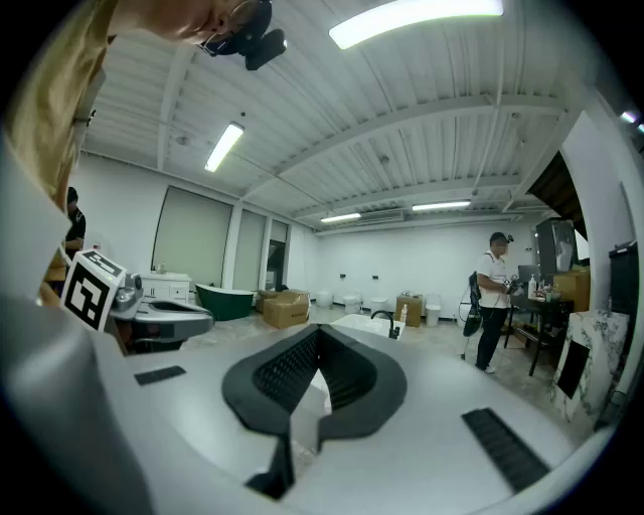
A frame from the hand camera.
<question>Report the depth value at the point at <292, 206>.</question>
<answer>~415.4 cm.</answer>
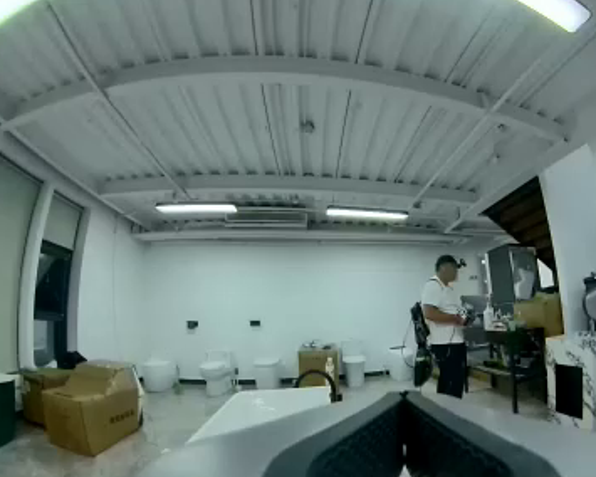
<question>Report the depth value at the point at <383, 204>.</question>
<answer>~390.4 cm.</answer>
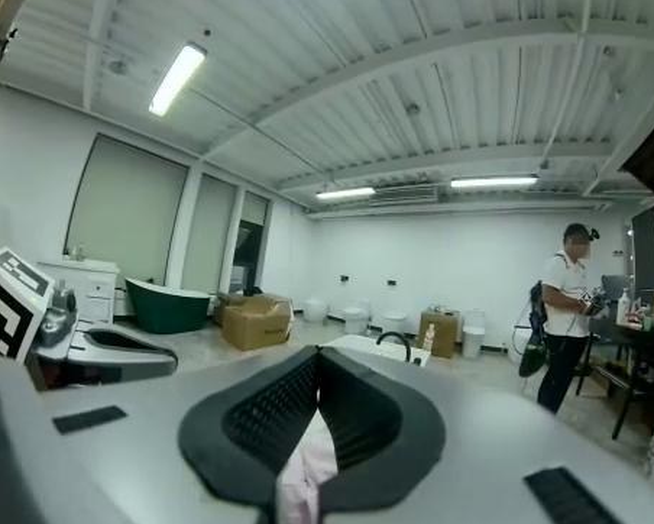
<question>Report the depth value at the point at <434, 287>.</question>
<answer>~390.0 cm.</answer>
